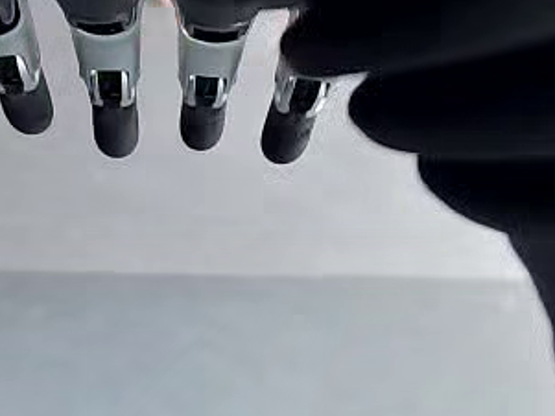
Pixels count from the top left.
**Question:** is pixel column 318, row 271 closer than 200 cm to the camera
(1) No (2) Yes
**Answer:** (2) Yes

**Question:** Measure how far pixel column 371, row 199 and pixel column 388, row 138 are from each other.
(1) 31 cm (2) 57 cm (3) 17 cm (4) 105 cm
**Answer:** (4) 105 cm

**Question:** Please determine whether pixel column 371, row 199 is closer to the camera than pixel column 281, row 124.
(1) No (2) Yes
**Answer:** (1) No

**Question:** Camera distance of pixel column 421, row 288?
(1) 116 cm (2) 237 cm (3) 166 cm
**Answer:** (1) 116 cm

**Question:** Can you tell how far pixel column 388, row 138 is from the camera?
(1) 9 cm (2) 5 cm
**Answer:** (1) 9 cm

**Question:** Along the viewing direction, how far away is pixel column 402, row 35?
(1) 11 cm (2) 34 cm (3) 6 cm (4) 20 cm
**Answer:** (3) 6 cm

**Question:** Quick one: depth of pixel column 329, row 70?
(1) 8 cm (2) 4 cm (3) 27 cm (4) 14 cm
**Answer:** (1) 8 cm

